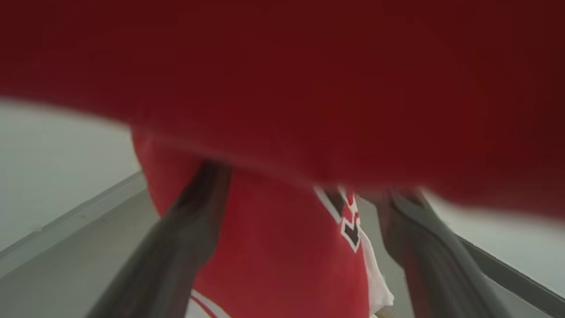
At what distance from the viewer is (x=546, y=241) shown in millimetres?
491

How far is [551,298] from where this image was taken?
0.521 m

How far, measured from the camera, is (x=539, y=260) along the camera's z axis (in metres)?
0.515

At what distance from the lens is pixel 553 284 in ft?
1.680

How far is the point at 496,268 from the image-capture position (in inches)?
23.02
